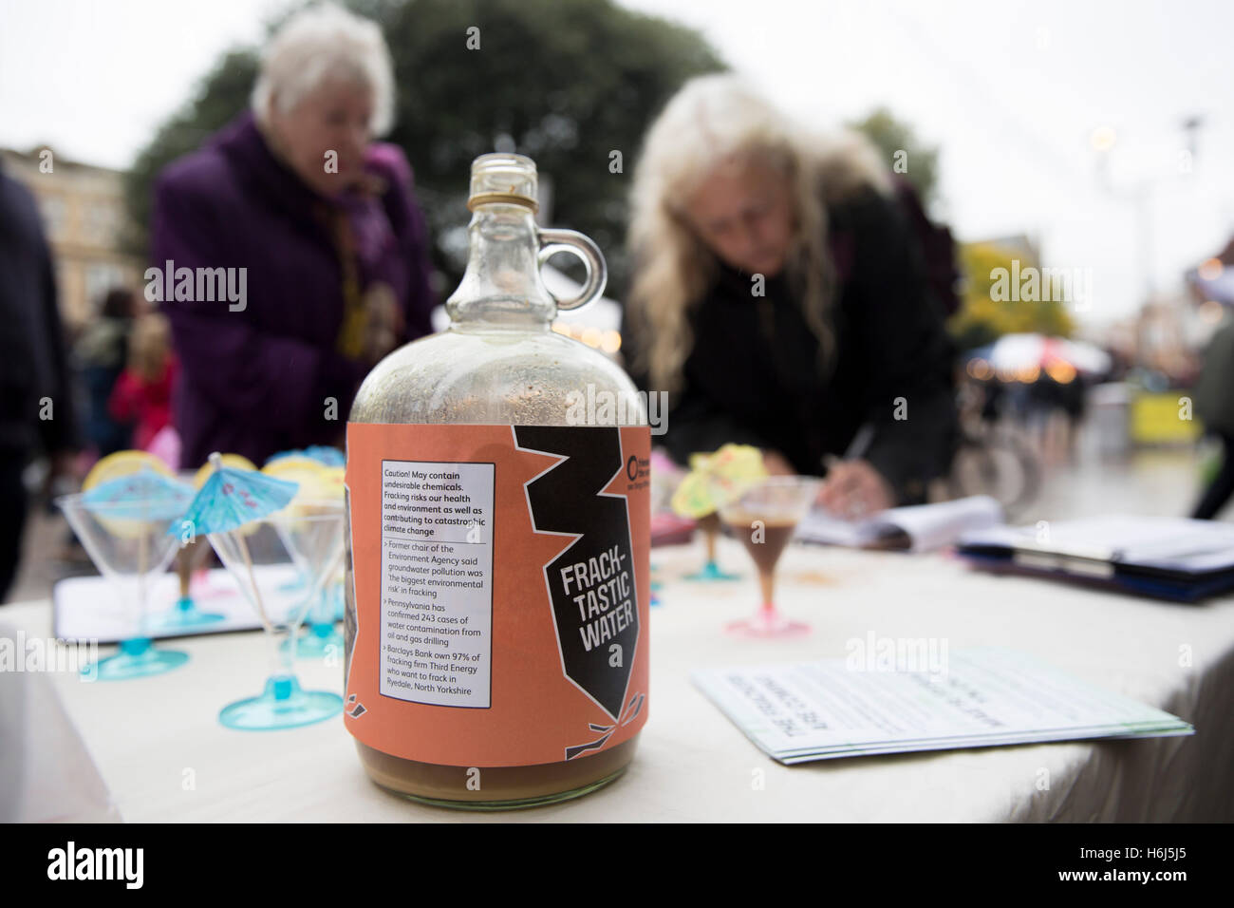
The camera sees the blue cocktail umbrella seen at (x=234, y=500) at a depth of 0.5 m.
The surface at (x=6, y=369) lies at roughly 1.3 m from the camera.
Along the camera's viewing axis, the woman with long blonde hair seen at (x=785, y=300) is 1.2 m out.
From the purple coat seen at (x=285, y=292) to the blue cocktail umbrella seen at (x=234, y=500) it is 0.7 m.
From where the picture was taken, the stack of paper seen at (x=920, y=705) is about 0.6 m away.
